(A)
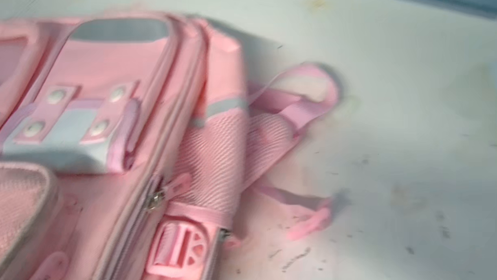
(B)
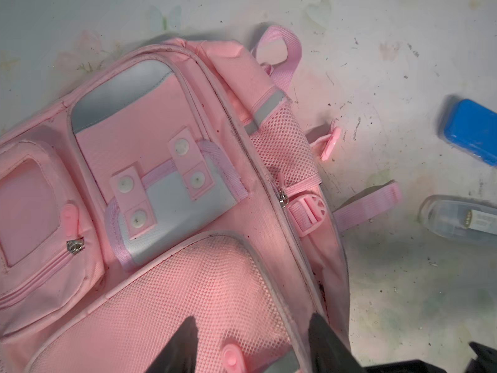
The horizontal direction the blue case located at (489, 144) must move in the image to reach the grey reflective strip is left.
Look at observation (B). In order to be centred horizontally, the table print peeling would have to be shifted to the left.
